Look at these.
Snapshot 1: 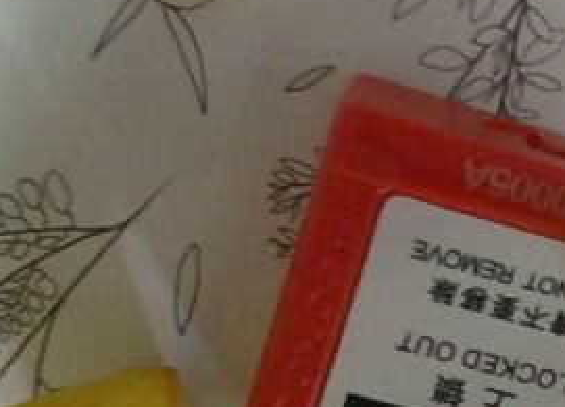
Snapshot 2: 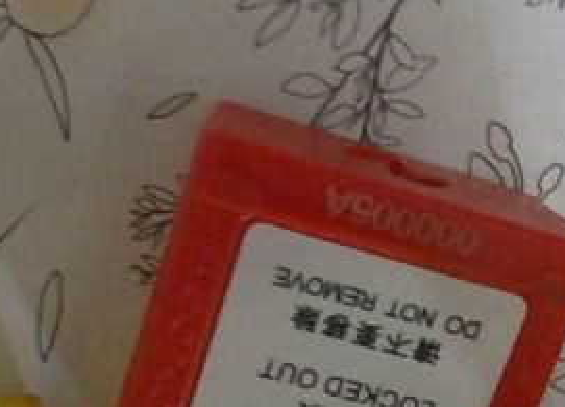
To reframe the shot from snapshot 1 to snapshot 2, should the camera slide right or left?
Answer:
Right.
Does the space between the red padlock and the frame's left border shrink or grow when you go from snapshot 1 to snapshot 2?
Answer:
Shrink.
